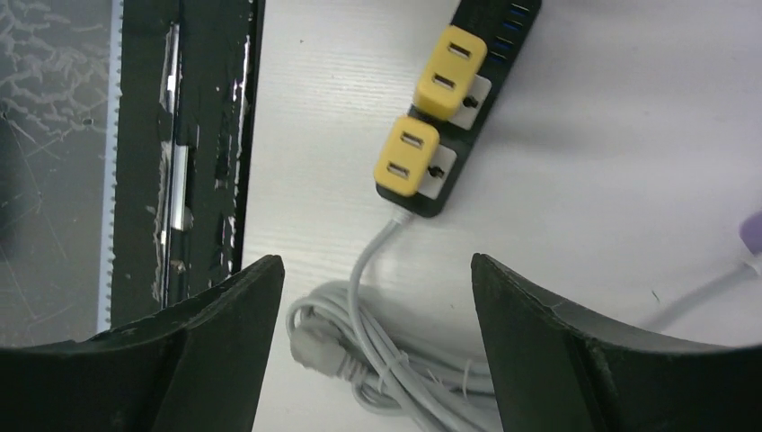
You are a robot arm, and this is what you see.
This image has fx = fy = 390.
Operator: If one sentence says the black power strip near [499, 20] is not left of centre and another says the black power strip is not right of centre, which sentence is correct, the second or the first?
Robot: the first
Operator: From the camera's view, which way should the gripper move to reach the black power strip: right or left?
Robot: right
